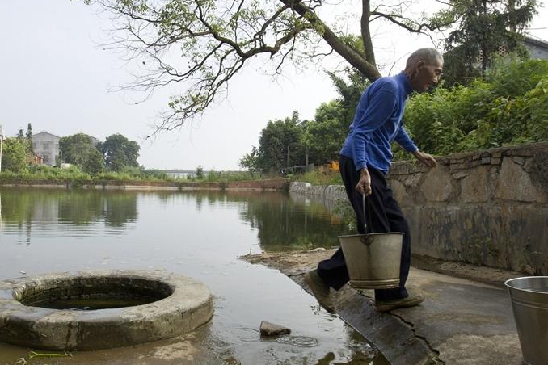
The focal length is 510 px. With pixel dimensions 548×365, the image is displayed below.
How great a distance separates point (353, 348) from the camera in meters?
3.98

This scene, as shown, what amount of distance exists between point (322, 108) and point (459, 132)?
33.8m

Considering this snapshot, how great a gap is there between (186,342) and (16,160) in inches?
2108

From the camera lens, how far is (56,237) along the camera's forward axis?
9790 millimetres

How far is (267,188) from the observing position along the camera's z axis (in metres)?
43.1

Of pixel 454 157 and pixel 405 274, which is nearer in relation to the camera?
pixel 405 274

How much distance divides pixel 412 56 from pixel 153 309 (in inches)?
105

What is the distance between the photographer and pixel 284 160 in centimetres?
4544

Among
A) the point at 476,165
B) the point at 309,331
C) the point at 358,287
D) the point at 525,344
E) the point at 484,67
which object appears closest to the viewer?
the point at 525,344

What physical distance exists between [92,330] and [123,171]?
182 feet

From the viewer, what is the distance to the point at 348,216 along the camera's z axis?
11.6 m

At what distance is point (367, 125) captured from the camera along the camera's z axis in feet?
12.3

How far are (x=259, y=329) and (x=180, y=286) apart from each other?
88cm

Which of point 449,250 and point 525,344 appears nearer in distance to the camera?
point 525,344

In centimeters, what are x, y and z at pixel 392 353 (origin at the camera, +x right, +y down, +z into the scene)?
(80, 119, 372)

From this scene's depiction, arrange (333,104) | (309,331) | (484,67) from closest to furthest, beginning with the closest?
1. (309,331)
2. (484,67)
3. (333,104)

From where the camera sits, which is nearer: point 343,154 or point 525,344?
point 525,344

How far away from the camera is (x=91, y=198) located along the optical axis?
2742 cm

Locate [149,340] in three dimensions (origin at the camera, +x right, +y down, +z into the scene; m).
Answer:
(-0.94, 1.19, 3.73)

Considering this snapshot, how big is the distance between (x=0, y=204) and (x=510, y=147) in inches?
736

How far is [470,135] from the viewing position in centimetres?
730

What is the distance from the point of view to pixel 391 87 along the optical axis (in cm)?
376

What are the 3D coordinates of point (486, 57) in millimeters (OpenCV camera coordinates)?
(8789, -5256, 23301)
